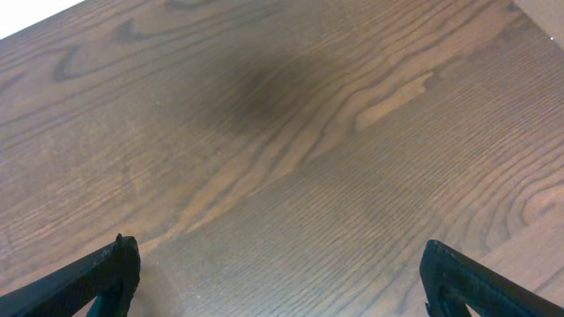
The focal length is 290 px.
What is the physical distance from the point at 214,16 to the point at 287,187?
0.251m

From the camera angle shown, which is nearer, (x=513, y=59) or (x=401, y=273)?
(x=401, y=273)

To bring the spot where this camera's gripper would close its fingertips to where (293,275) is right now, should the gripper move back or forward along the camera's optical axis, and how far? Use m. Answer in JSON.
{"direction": "forward", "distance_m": 0.201}

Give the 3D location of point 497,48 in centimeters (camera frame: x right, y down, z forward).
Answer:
(27.9, -13.9, 36.2)

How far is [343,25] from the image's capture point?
37.5 cm

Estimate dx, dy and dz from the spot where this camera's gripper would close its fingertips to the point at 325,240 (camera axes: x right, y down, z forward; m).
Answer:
(0.049, 0.054, 0.209)

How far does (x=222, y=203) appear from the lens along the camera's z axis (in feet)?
1.038

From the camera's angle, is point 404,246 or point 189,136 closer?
point 404,246

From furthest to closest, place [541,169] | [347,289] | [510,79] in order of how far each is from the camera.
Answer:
[510,79] → [541,169] → [347,289]

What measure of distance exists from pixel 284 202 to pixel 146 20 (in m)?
0.304

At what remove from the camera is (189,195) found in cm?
31.9

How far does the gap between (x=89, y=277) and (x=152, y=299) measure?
263 mm

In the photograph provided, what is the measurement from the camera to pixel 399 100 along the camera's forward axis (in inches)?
13.57

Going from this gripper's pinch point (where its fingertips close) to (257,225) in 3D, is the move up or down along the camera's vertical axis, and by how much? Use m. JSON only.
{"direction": "down", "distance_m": 0.039}

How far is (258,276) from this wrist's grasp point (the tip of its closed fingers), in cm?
22.1

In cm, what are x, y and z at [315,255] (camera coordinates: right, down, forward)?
(3.7, 10.4, 30.0)

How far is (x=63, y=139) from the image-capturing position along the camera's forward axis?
33.9 cm

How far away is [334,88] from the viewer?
35.0 cm

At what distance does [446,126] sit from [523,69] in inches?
5.21

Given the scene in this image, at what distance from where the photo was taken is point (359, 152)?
0.328 meters

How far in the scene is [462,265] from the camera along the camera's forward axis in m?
0.075

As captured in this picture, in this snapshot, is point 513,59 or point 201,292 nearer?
point 201,292

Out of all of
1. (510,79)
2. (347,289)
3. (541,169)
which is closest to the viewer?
(347,289)

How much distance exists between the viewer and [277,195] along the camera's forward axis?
1.041 feet

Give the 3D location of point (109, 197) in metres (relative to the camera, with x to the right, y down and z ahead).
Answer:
(-0.191, 0.046, 0.320)

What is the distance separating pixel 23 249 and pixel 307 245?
1.007 ft

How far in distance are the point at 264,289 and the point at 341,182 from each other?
0.139 m
